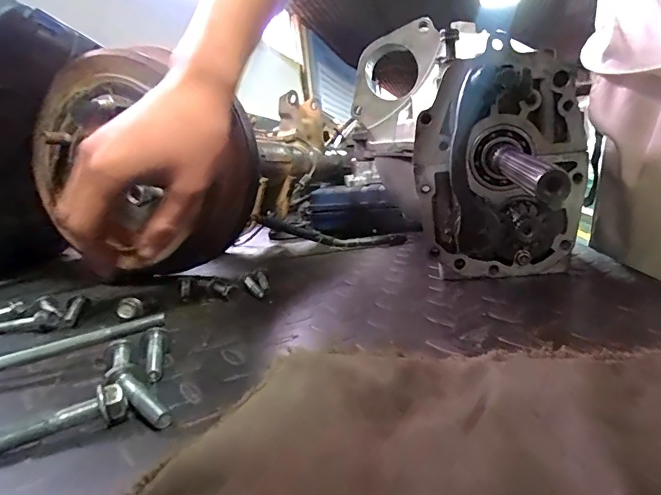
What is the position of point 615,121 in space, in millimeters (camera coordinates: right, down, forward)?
(270, -120, 364)

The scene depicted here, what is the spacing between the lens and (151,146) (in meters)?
0.301

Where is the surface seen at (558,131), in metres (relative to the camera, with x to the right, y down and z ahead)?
(0.178, -0.091, 0.306)

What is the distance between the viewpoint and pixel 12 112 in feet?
1.553

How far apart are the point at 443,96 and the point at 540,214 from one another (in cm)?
11.9

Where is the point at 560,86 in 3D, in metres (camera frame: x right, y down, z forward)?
(0.174, -0.122, 0.297)

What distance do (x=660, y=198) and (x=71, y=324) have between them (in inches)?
19.11

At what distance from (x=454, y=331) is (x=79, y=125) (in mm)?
417

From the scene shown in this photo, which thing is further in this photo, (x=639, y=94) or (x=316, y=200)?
(x=316, y=200)

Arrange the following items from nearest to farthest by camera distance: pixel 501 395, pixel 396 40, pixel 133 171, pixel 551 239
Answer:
pixel 501 395
pixel 133 171
pixel 551 239
pixel 396 40

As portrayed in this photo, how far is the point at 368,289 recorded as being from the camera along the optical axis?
14.26 inches

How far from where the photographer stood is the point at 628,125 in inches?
13.97

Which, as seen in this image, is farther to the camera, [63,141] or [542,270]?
[63,141]

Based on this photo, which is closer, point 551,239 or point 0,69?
point 551,239

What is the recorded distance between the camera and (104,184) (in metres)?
0.296

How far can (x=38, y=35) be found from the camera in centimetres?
44.3

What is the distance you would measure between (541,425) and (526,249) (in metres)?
0.229

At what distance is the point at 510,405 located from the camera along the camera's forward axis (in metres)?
0.137

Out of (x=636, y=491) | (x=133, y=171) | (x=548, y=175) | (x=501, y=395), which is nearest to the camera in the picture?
(x=636, y=491)

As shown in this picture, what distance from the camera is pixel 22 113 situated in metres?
0.488

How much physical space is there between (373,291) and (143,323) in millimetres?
166

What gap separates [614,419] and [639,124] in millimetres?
344

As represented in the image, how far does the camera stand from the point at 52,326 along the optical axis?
0.346 m
